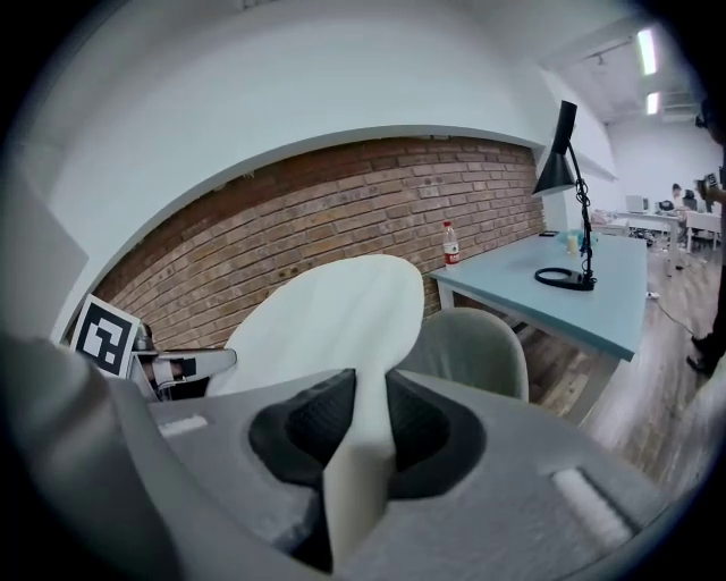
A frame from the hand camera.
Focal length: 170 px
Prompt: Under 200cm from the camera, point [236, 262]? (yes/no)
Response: Yes

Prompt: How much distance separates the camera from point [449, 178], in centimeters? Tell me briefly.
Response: The camera sees point [449, 178] at a depth of 75.4cm.

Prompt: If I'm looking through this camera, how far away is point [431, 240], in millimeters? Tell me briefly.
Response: From the viewpoint of this photo, point [431, 240] is 808mm away.

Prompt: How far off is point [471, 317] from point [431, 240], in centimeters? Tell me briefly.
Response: The segment joining point [431, 240] and point [471, 317] has a length of 54.6cm.

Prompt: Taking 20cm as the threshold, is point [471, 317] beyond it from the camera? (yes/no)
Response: Yes

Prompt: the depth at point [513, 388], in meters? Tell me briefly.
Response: The distance from the camera to point [513, 388] is 0.240m.

